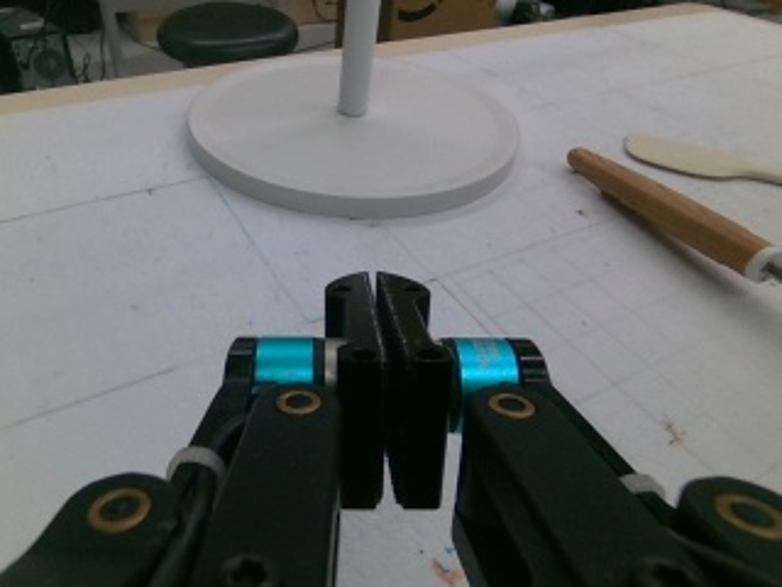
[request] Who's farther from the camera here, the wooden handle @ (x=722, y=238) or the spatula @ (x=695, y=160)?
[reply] the spatula
